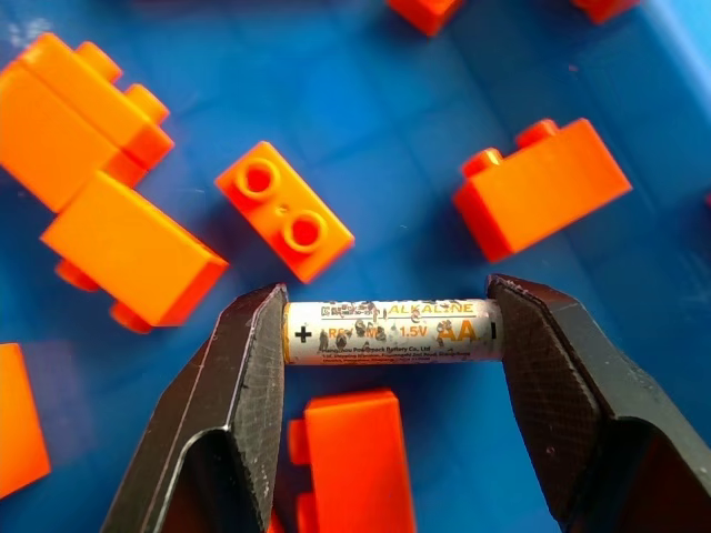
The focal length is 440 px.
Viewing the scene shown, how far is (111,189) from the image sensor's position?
9.2cm

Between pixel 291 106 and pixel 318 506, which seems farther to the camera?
pixel 291 106

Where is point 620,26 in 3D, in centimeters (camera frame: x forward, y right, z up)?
(11.0, 6.9, 6.1)

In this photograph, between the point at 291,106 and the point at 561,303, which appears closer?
the point at 561,303

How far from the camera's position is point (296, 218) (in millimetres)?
94

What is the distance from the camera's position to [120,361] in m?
0.11

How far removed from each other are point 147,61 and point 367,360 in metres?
0.10

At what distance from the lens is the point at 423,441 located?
107 millimetres

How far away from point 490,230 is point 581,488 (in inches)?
2.15

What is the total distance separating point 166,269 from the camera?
91 mm

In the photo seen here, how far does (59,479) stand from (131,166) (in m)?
0.08

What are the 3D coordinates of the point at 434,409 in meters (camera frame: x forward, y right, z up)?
(0.108, 0.021, -0.035)

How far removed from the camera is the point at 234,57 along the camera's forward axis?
117 mm

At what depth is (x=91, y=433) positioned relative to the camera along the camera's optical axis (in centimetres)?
10.4

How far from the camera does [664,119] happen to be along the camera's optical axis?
4.27 inches

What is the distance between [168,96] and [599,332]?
114 millimetres
